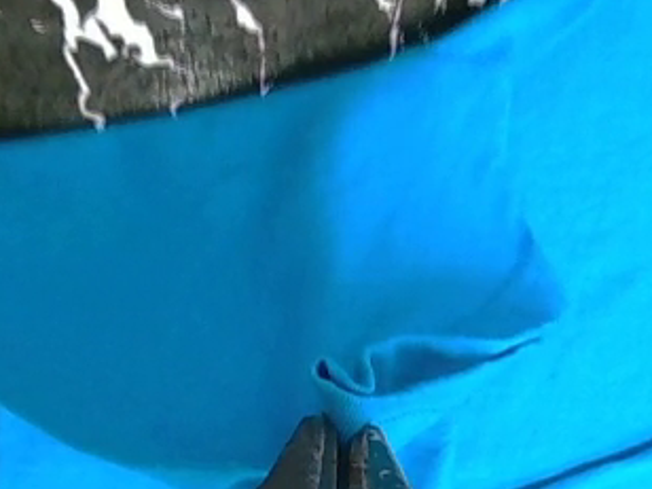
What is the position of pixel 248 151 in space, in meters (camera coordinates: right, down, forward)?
(-0.023, -0.028, 0.256)

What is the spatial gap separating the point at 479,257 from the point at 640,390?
104 mm

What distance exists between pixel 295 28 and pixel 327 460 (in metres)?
0.170

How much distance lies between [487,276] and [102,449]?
14.2cm

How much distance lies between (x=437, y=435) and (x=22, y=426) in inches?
5.72

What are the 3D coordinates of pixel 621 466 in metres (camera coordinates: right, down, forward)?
(0.125, 0.094, 0.336)

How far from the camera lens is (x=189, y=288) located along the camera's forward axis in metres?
0.258

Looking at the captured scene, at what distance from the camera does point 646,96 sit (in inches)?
11.78

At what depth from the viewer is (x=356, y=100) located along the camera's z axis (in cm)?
26.2

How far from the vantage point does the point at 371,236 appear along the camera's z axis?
0.271 m

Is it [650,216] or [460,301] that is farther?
[650,216]

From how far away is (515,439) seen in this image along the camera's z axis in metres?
0.316

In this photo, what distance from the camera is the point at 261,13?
253mm

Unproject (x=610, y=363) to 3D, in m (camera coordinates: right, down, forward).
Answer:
(0.114, 0.047, 0.323)

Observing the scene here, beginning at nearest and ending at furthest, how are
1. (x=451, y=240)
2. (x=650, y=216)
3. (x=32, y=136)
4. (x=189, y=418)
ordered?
(x=32, y=136) < (x=189, y=418) < (x=451, y=240) < (x=650, y=216)

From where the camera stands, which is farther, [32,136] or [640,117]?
[640,117]

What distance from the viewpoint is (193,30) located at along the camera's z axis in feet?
0.810

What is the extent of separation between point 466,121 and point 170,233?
0.103 metres

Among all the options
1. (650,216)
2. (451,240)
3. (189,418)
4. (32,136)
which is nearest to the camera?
(32,136)

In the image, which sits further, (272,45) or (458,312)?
(458,312)

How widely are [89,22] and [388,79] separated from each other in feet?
0.293

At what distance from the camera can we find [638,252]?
0.314 m

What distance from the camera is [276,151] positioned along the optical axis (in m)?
0.258
